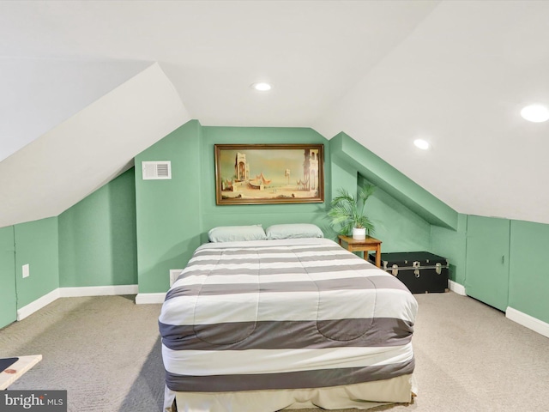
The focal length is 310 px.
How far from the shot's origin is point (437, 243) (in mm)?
4246

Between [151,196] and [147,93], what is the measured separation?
151cm

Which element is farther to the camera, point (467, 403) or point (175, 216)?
point (175, 216)

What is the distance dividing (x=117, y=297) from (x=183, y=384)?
2.54 meters

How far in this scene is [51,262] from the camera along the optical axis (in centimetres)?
374

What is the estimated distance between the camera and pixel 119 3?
1.46 metres

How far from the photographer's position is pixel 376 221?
432 cm

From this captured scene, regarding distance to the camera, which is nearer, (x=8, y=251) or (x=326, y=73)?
(x=326, y=73)

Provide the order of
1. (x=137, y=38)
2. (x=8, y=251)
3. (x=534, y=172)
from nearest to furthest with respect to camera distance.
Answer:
(x=137, y=38) < (x=534, y=172) < (x=8, y=251)

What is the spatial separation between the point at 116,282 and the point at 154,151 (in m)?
1.75

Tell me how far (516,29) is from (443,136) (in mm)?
1142

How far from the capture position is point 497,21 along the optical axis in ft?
4.55

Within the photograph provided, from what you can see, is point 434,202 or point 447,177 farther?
point 434,202

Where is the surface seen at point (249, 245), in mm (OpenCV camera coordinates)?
(-267, 413, 3293)

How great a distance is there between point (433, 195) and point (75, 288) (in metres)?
4.54

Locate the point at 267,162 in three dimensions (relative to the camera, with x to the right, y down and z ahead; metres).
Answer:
(-0.09, -0.56, 4.03)

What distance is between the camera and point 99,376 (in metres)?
2.22

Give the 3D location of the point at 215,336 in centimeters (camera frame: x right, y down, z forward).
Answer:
(-33, 74, 177)

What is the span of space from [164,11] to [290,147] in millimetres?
2633

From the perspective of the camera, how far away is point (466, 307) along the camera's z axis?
11.1ft

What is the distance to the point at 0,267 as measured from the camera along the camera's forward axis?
2953mm

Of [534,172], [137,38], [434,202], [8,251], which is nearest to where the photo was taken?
[137,38]

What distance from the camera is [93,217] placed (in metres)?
3.90
